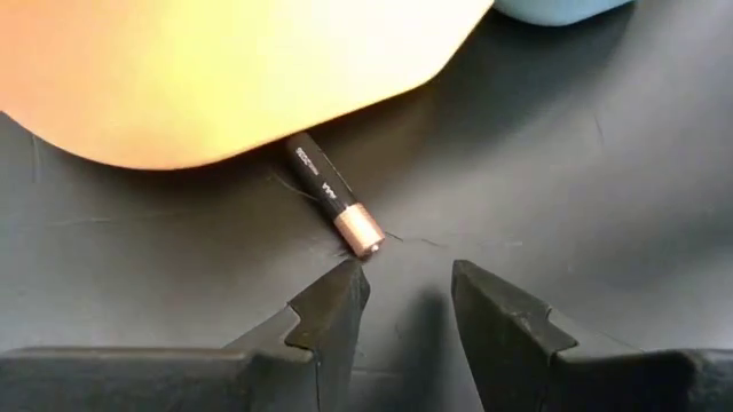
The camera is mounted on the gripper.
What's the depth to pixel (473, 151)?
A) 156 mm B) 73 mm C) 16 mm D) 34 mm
A)

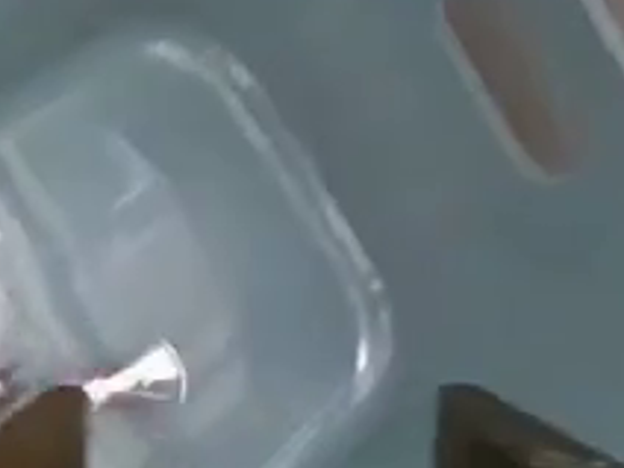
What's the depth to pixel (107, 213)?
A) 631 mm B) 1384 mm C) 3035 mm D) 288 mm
D)

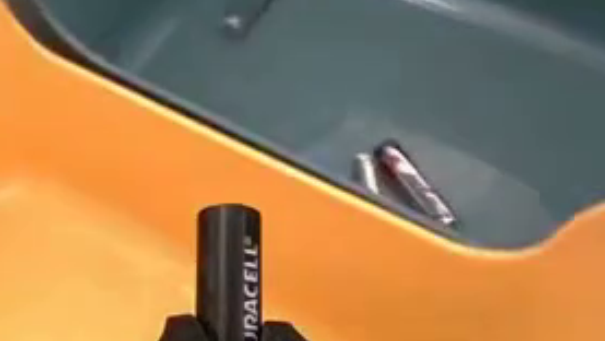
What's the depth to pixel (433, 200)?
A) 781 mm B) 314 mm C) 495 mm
B)

